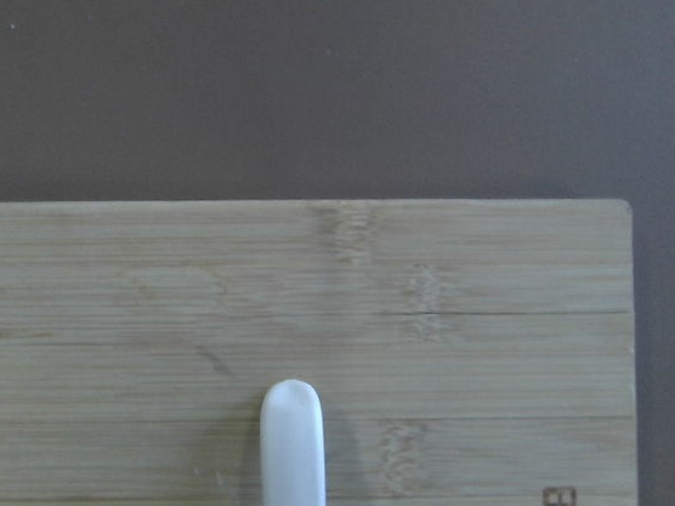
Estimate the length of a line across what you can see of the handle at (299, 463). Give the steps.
Physical span ~ 1.7 cm
Edges: (261, 465), (324, 462)
Span in pixels = sqrt((324 - 261)**2 + (465 - 462)**2) = 63 px
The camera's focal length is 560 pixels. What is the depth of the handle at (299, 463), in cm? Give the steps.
Depth = focal length * physical span / span in pixels = 560 * 1.7 / 63 = 15.1 cm
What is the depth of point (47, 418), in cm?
16.1
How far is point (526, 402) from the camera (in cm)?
16.2
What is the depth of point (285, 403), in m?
0.151
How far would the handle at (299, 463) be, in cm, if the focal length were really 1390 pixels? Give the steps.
Depth = focal length * physical span / span in pixels = 1390 * 1.7 / 63 = 37.5 cm
